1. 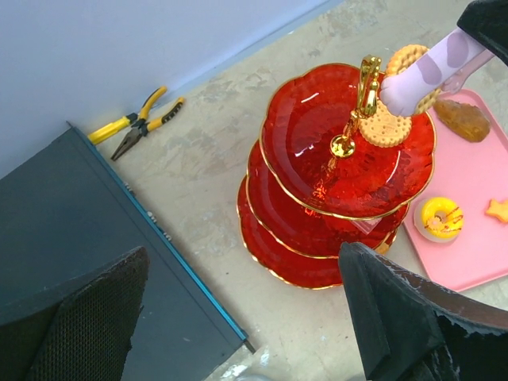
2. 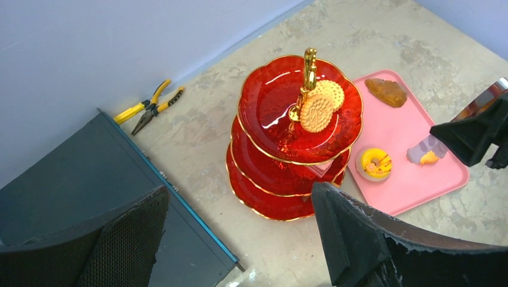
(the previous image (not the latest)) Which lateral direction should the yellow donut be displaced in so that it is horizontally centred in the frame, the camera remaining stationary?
Left
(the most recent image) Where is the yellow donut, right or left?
Right
